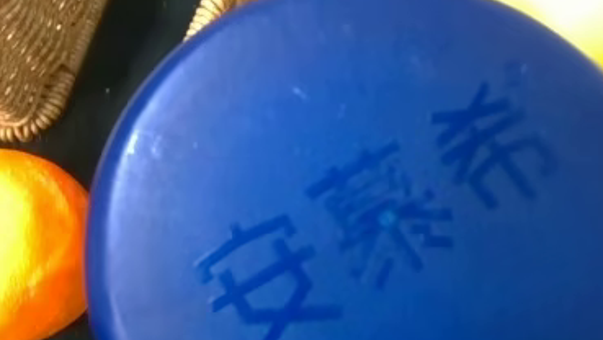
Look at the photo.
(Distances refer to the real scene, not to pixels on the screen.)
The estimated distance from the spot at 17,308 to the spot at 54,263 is 1.9 cm.
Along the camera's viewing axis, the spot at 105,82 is 24.9 cm out.
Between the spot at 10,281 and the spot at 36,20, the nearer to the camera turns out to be the spot at 10,281.
